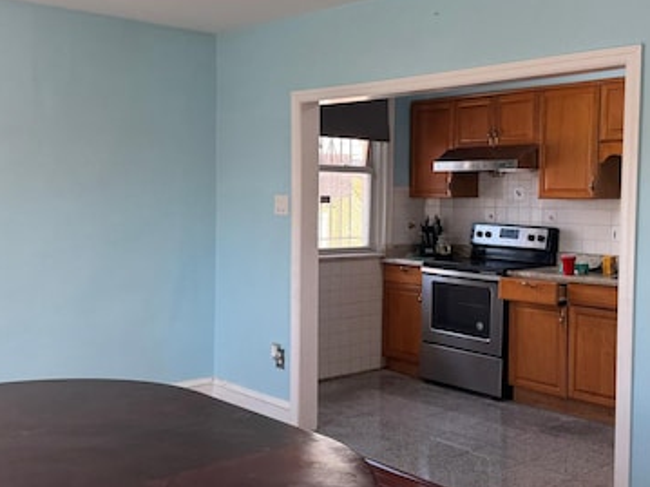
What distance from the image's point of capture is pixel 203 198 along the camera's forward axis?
4.80 meters

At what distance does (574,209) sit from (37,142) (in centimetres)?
344

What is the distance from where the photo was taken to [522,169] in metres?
5.21

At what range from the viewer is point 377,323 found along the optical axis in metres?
5.91

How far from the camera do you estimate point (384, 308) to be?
19.4ft

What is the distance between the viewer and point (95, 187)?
435 cm

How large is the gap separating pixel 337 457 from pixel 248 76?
124 inches

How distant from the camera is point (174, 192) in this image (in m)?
4.67

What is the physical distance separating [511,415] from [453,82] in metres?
2.32

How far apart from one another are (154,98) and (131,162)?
40cm

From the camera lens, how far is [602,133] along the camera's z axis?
4789 millimetres

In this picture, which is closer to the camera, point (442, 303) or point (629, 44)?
point (629, 44)

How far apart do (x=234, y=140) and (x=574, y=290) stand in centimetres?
225

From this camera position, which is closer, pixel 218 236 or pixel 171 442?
pixel 171 442

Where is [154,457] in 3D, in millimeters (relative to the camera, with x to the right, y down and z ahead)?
(-402, 506, 1858)

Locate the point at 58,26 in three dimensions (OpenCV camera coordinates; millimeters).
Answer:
(-1409, -1153, 4175)

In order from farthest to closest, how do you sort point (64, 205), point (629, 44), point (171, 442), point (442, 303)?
1. point (442, 303)
2. point (64, 205)
3. point (629, 44)
4. point (171, 442)

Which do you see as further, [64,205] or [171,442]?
[64,205]

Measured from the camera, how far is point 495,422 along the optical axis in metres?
4.62

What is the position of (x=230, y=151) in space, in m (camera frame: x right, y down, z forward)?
(-0.57, -0.56, 4.76)

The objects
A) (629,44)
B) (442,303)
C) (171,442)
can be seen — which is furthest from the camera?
(442,303)

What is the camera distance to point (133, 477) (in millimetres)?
1730

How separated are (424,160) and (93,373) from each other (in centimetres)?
292
